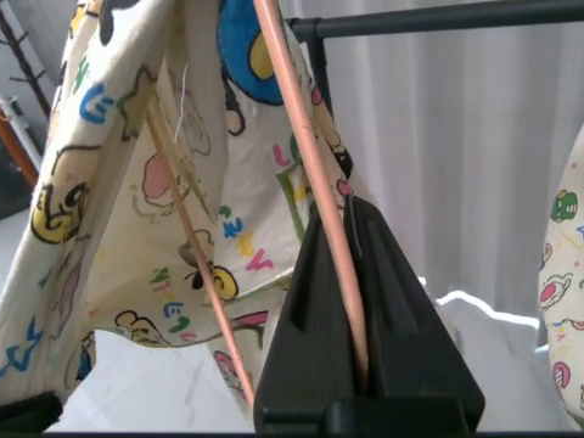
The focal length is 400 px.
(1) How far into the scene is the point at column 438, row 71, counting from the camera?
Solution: Maybe 111.0 cm.
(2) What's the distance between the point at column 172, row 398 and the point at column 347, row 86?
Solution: It's about 128.6 cm.
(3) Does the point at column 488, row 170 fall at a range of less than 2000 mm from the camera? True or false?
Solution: true
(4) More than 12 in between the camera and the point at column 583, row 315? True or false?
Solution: true
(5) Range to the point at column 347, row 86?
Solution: Roughly 137.7 cm from the viewpoint.
